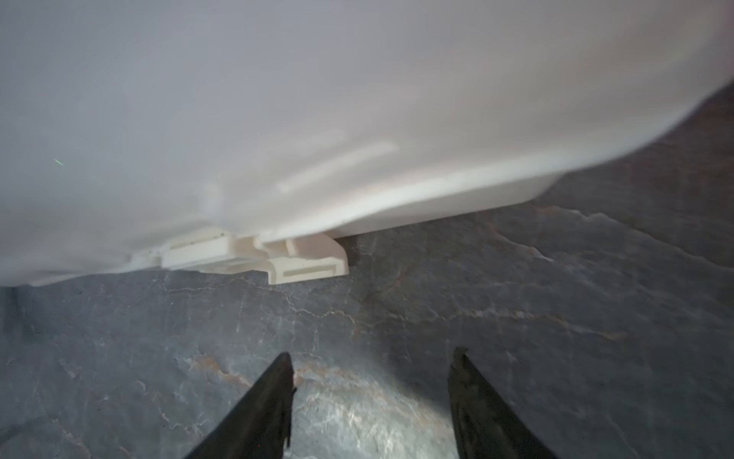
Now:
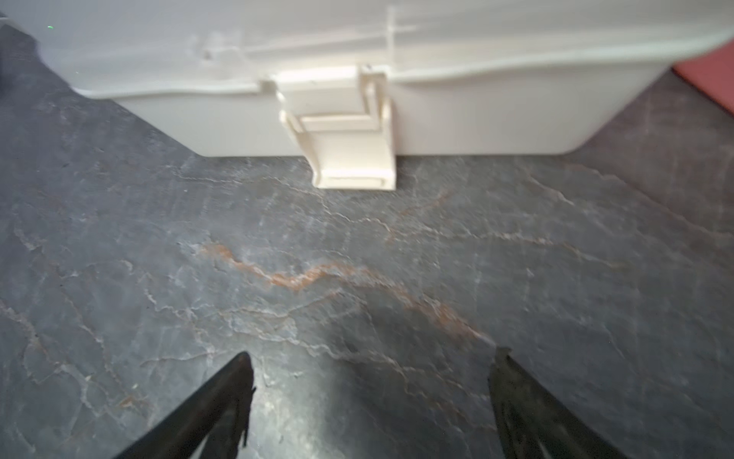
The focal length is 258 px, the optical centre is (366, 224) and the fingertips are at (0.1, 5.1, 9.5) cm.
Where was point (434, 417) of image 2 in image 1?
out of view
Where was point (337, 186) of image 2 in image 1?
[293, 281]
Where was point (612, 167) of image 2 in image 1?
[597, 202]
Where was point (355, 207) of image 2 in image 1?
[318, 300]
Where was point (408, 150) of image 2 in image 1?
[351, 232]
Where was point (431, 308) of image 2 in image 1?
[409, 409]
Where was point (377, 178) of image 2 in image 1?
[328, 266]
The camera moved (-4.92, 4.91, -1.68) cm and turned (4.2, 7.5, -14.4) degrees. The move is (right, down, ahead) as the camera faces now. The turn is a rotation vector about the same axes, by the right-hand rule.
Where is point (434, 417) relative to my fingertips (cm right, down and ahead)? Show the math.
In image 1: out of view, so can't triangulate
Depth ≈ 11.6 cm
Right of the camera ≈ 3.0 cm
Down from the camera ≈ 8.1 cm
From the fingertips = (right, down, depth) - fingertips = (3.0, 8.1, 11.6) - (0.1, 5.1, 9.5) = (2.9, 3.0, 2.1) cm
Between the fingers? no
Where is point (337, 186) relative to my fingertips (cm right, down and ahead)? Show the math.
In image 1: (293, 281)
Lens distortion: small
Corrected for the turn = (293, 281) rotated by (-4.2, -7.5, 14.4) degrees = (238, 279)
Disparity in x = 238 - 337 = -99 px
Pixels from centre = 238 - 366 = -128 px
Depth = (focal length × move right - pixels from centre × move ahead) / disparity = (258 × (-4.92) - (-128) × (-1.68)) / (-99) = (-1269.36 - 215.04) / (-99) = -1484.4 / (-99) = 15.0 cm
Right of the camera = (x - centre x) × depth / focal length = (337 - 366) × 15.0 / 258 = -1.7 cm
Down from the camera = (y - centre y) × depth / focal length = (186 - 224) × 15.0 / 258 = -2.2 cm
From the fingertips = (right, down, depth) - fingertips = (-1.7, -2.2, 15.0) - (0.1, 5.1, 9.5) = (-1.8, -7.3, 5.5) cm
Between the fingers? no
